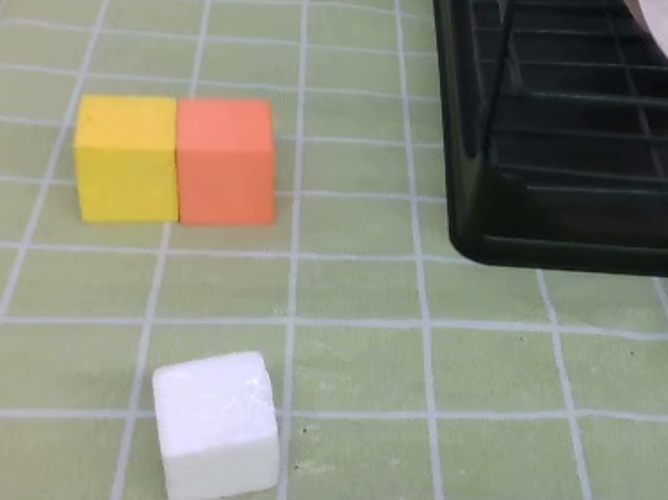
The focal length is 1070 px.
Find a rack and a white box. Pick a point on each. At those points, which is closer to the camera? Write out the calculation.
Rack: at (592, 162), depth ≈ 45.4 cm
White box: at (216, 413), depth ≈ 32.1 cm
Compare the depths: 32.1 < 45.4
Answer: white box
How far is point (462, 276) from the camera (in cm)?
42.7
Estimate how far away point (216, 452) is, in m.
0.316
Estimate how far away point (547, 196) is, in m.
0.421
